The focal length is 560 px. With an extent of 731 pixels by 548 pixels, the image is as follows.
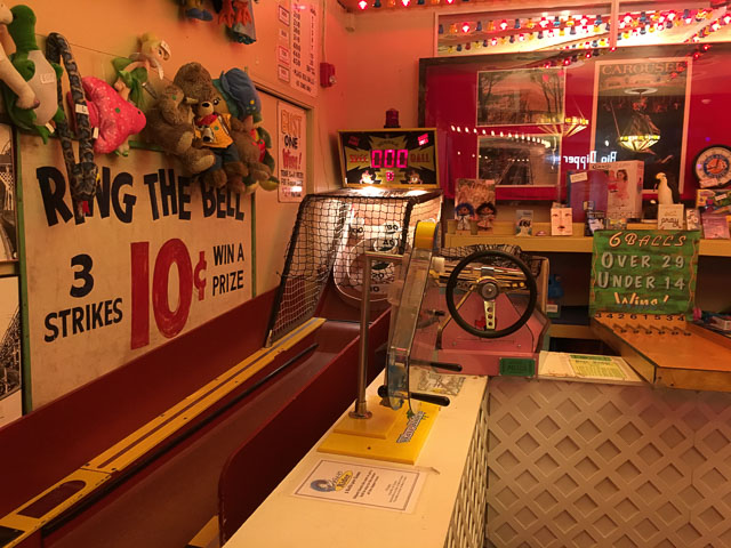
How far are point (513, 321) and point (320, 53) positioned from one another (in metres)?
2.78

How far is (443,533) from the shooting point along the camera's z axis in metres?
0.99

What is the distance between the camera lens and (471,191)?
12.6ft

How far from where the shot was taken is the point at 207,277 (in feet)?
8.29

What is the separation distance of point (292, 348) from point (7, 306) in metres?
1.60

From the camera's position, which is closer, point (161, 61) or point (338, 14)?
point (161, 61)

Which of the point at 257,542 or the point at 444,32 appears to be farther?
the point at 444,32

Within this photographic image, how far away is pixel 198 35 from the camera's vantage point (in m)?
2.44

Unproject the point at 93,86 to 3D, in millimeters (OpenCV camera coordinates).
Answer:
(-847, -584, 1739)

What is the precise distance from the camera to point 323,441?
4.37ft

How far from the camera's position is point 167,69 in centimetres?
226

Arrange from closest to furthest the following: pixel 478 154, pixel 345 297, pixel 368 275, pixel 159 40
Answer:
pixel 368 275 < pixel 159 40 < pixel 345 297 < pixel 478 154

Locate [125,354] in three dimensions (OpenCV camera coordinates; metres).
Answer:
(-0.87, 0.29, 2.02)

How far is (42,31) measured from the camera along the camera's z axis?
1632mm

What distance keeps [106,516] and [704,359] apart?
6.24 feet

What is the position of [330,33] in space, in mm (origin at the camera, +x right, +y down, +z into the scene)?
(-255, -1760, 4094)

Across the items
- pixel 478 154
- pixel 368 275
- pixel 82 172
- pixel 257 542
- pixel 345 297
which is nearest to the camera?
pixel 257 542

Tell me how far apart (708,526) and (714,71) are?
3.23 metres

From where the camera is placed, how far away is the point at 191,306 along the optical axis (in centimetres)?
241

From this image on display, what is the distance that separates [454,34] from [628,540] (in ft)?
12.0

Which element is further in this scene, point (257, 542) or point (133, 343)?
point (133, 343)

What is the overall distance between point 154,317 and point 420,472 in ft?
4.48

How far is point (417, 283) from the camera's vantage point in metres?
1.33
